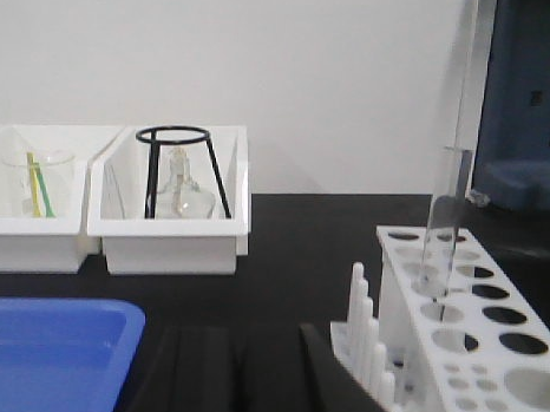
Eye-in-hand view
> Which one is closer up, point <480, 239> or point <51, 263>?
point <51, 263>
> Which one is closer up, point <231, 131> or point <117, 405>?
point <117, 405>
> Give me the range from the camera to point <65, 95>. Give it in cm. No need to be exact.
about 79 cm
> Please give distance of point <231, 131> from point <361, 139>. Give it in cm. No need to be exact.
about 19 cm
> What distance is point <260, 125> from the camera at (cm)? No need to be exact.
about 81 cm
> How far does point <361, 139> lie from the point of view of this shot (cm)? No need to be exact.
about 82 cm
> How far is point <117, 405> from point <51, 263> (cm)? No need to be exact.
about 27 cm
